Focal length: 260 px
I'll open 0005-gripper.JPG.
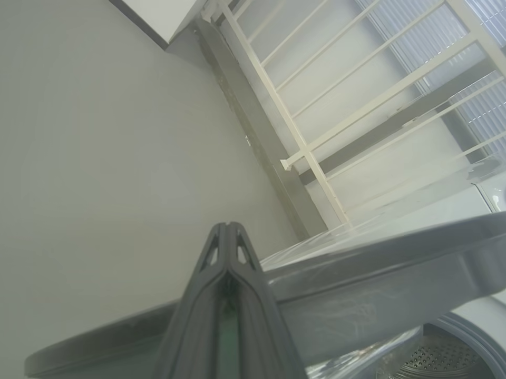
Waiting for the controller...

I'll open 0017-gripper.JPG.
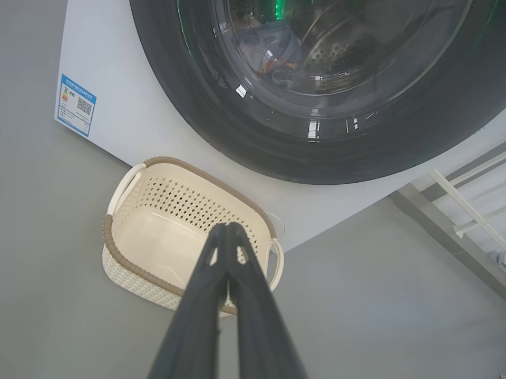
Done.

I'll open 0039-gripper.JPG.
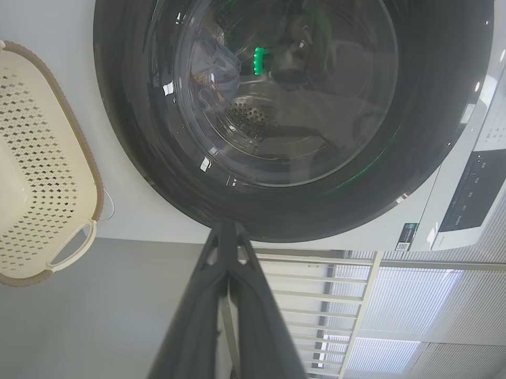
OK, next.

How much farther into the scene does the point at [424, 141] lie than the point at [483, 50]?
7 cm
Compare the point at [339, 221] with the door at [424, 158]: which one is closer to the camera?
the door at [424, 158]
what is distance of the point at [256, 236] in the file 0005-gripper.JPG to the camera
102 cm
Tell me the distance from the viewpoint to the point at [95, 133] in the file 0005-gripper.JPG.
74 cm
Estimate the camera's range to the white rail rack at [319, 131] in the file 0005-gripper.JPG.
117 cm
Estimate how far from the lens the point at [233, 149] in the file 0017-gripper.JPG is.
40 cm
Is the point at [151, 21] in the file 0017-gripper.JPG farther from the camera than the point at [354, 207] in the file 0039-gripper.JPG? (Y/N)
N
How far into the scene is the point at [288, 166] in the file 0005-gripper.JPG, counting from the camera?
122 cm
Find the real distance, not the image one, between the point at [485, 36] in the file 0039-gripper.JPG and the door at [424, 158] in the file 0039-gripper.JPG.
14 cm
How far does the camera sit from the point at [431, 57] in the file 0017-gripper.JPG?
30 cm
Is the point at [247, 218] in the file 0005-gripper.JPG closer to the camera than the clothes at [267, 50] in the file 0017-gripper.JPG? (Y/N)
N
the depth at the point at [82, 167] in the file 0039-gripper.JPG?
42 cm
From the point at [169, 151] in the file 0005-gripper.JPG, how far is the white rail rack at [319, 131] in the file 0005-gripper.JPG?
67 cm
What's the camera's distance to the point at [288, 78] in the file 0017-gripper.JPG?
43 cm
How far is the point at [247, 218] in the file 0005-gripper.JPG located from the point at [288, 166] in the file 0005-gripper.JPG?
36 cm
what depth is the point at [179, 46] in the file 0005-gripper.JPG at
131 cm
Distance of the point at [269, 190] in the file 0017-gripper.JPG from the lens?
50 cm
